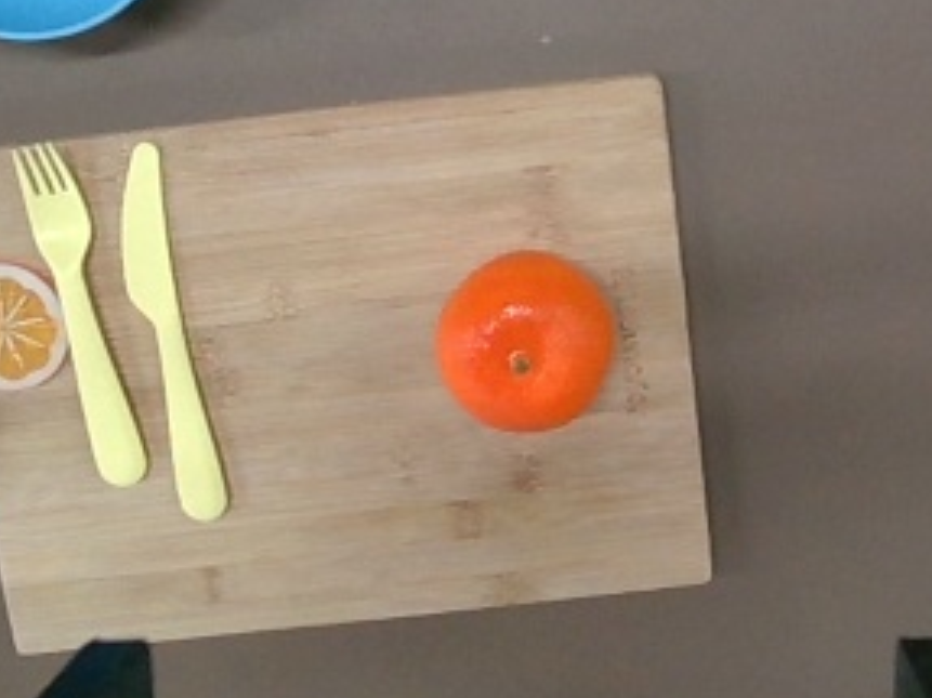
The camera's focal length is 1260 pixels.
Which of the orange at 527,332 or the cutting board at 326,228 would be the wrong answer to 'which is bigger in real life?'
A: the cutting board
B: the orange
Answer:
B
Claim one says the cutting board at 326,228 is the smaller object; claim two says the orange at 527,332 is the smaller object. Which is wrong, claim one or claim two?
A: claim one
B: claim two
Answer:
A
